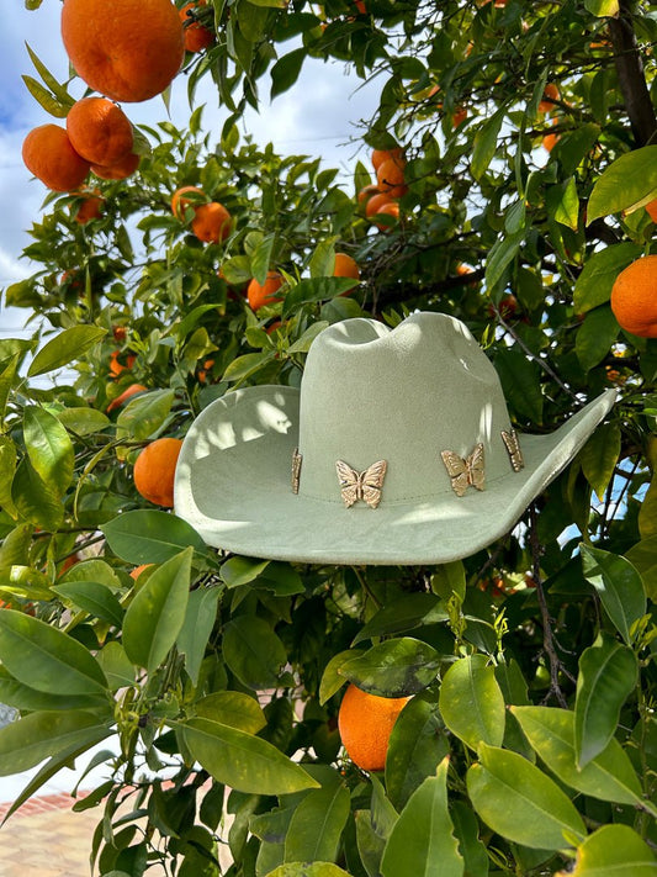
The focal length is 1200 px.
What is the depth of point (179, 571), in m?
0.819
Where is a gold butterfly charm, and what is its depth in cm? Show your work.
Location: (465, 469)
Edge pixels: (452, 450), (477, 489)
Apparent span = √((477 − 452)² + (489 − 450)²) = 46 px
Physical span ≈ 3.9 cm
Distance = focal length × physical span / apparent span = 1200 × 3.9 / 46 = 101.7 cm
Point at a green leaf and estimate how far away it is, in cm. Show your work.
Location: (600, 695)
Edge pixels: (581, 769), (614, 639)
Apparent span = √((614 − 581)² + (769 − 639)²) = 134 px
Physical span ≈ 8.5 cm
Distance = focal length × physical span / apparent span = 1200 × 8.5 / 134 = 76.1 cm
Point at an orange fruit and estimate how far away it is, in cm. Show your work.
Location: (367, 725)
Edge pixels: (366, 770), (369, 695)
Apparent span = √((369 − 366)² + (770 − 695)²) = 75 px
Physical span ≈ 5.9 cm
Distance = focal length × physical span / apparent span = 1200 × 5.9 / 75 = 94.4 cm
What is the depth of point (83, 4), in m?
1.034
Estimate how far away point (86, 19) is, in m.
1.028
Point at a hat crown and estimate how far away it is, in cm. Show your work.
Location: (399, 406)
Edge pixels: (301, 418), (501, 394)
Apparent span = √((501 − 301)² + (418 − 394)²) = 201 px
Physical span ≈ 17.3 cm
Distance = focal length × physical span / apparent span = 1200 × 17.3 / 201 = 103.3 cm
